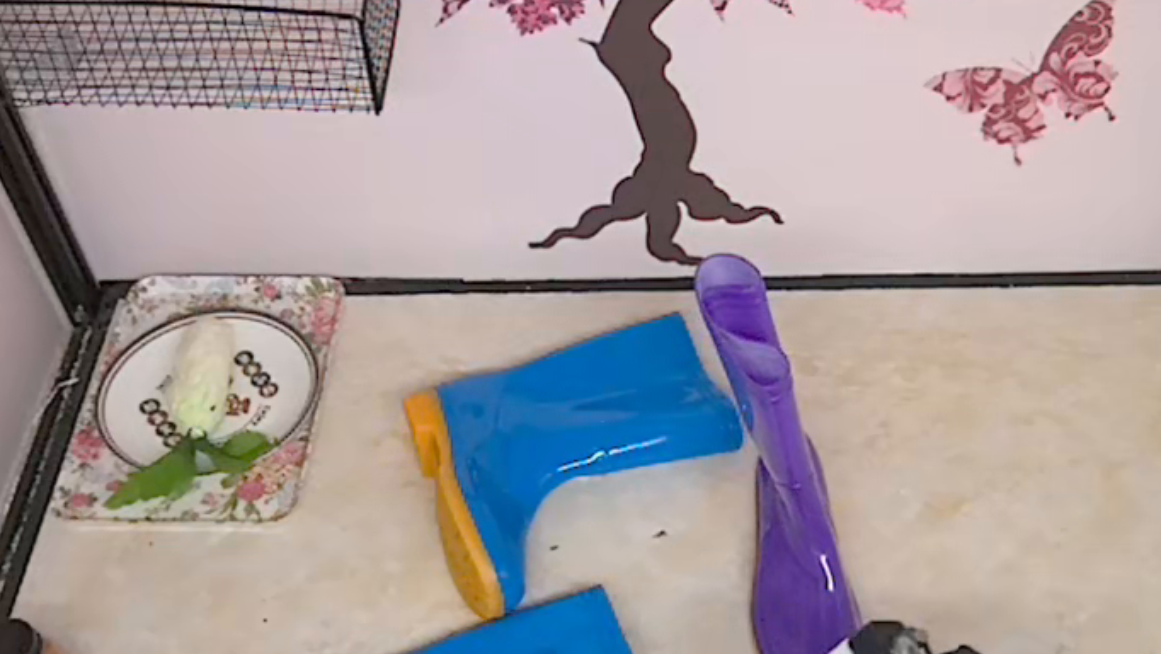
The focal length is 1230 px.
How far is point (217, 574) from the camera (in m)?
1.034
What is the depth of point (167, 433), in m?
1.102
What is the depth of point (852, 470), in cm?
108.9
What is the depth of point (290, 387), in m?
1.132
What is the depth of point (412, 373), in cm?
116.0
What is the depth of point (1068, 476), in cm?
109.6
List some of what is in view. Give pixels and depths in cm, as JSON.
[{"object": "white flower with leaves", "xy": [201, 360], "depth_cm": 110.8}, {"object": "patterned plate", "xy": [273, 380], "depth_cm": 114.5}, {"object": "floral tray", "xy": [101, 470], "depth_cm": 108.6}]
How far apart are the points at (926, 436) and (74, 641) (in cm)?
74.4
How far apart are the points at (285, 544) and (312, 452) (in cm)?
9.2
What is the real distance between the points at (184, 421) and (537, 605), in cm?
36.0
